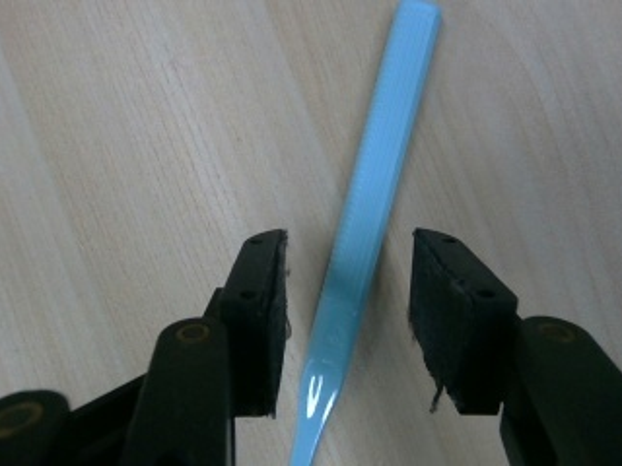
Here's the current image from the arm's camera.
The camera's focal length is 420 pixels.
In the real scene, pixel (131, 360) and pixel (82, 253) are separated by 0.036 metres, point to point.
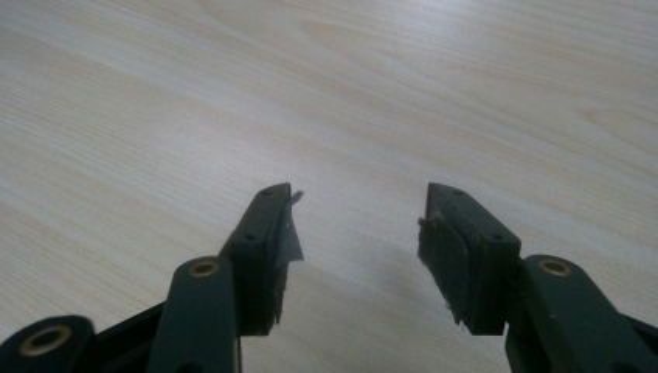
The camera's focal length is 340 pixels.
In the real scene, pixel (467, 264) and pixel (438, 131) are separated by 0.092 metres, point to point.
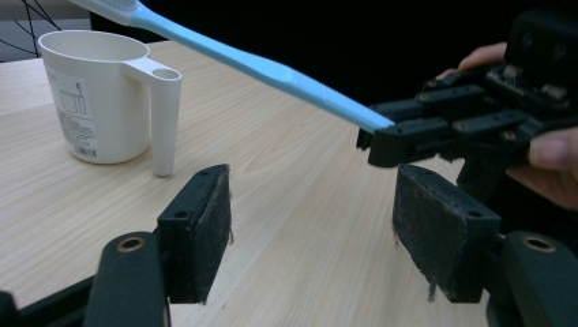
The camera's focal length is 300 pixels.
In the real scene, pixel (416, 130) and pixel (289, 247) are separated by 0.143 metres, point to point.
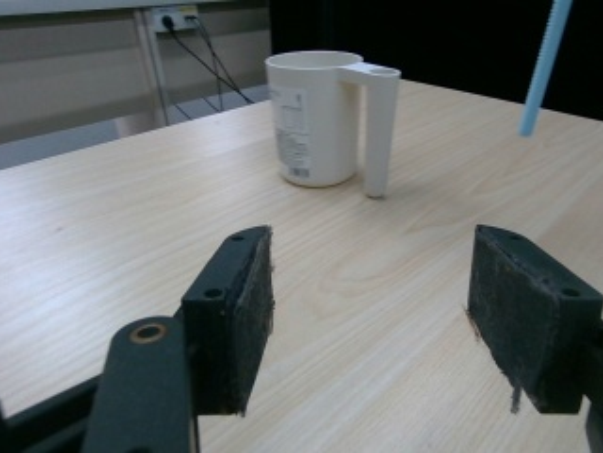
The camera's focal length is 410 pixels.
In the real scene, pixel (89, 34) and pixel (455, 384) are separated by 1.574 metres, point to point.
